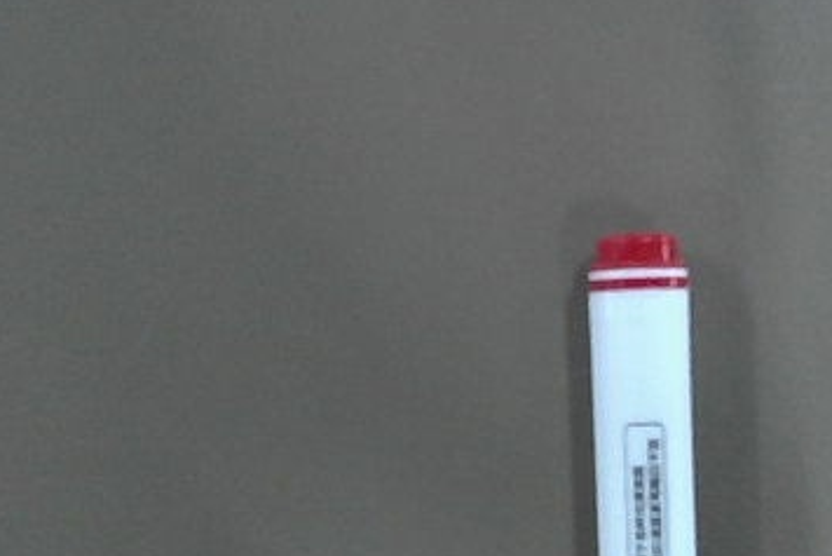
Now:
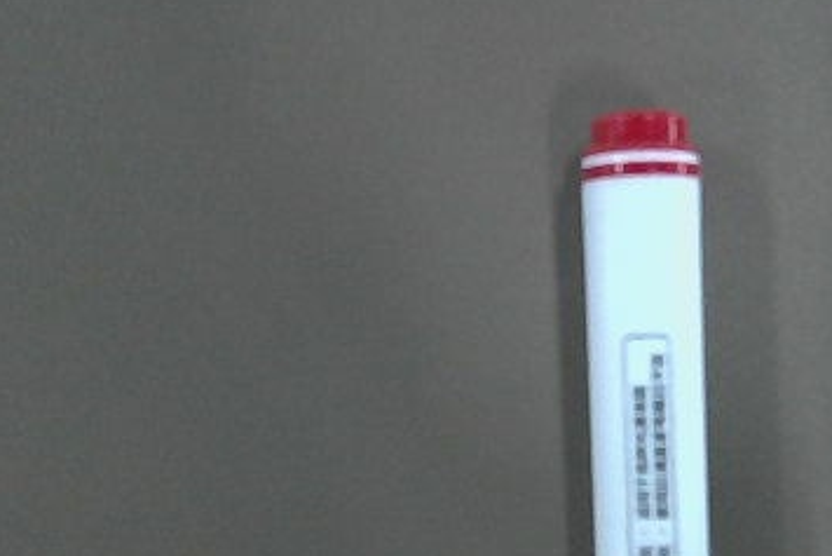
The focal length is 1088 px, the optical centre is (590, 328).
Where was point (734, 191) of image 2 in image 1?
[719, 294]
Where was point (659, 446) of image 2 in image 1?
[655, 517]
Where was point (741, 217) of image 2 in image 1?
[725, 316]
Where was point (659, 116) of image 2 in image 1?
[654, 238]
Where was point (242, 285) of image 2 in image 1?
[299, 376]
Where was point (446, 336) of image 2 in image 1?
[473, 419]
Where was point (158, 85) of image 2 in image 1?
[227, 207]
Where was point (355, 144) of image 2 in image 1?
[395, 256]
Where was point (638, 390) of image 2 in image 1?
[637, 470]
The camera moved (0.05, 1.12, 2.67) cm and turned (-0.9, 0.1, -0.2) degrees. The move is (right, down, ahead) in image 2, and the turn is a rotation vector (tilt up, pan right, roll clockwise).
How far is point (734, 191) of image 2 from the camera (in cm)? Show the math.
Match in image 1: (719, 294)
Lens distortion: small
Without the rotation = (719, 294) rotated by (0.9, -0.1, 0.2) degrees = (717, 277)
Disparity in y = 277 - 191 = 86 px
Pixels from centre = 277 - 328 = -51 px
Depth = (focal length * move down - pixels from centre * move ahead) / disparity = (1088 * 1.12 - (-51) * 2.67) / 86 = (1218.56 - (-136.17)) / 86 = 1354.73 / 86 = 15.8 cm
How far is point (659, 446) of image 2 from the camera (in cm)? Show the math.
Match in image 1: (655, 517)
Lens distortion: small
Without the rotation = (655, 517) rotated by (0.9, -0.1, 0.2) degrees = (652, 500)
Disparity in y = 500 - 446 = 54 px
Pixels from centre = 500 - 328 = 172 px
Depth = (focal length * move down - pixels from centre * move ahead) / disparity = (1088 * 1.12 - 172 * 2.67) / 54 = (1218.56 - 459.24) / 54 = 759.32 / 54 = 14.1 cm
